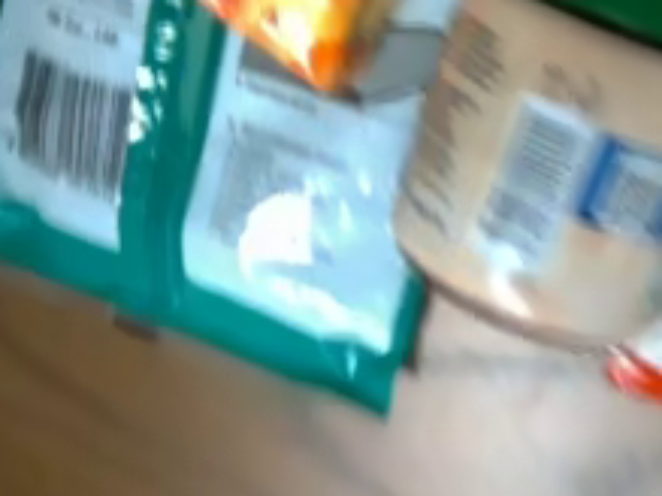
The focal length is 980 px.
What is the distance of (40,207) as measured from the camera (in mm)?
289

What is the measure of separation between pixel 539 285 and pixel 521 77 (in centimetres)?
3.9

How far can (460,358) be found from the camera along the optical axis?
26.4 centimetres

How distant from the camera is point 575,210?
17.3cm

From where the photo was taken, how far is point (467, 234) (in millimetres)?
183

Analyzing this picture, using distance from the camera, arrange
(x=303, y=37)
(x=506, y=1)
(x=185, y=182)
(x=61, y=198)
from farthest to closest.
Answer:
(x=61, y=198), (x=185, y=182), (x=303, y=37), (x=506, y=1)

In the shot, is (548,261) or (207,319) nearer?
(548,261)

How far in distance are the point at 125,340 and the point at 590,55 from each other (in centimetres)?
18.9

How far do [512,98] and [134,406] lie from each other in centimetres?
18.6

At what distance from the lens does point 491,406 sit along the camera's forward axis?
26.5 centimetres

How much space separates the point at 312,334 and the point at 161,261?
0.046 m

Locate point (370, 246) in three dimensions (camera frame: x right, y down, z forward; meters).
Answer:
(0.011, 0.000, 0.248)

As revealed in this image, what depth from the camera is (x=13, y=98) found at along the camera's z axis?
28.1cm

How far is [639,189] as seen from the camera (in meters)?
0.170

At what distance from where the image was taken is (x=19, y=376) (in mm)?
330

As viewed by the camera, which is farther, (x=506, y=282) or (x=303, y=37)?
(x=303, y=37)

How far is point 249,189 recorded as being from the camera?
25.6 centimetres

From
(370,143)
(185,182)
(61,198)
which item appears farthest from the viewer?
(61,198)

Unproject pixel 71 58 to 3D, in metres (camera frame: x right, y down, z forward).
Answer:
(-0.066, -0.049, 0.267)

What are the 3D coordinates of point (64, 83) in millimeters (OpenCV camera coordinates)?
(-69, -43, 270)

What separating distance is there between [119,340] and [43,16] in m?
0.098

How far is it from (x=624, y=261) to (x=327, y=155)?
0.092 meters
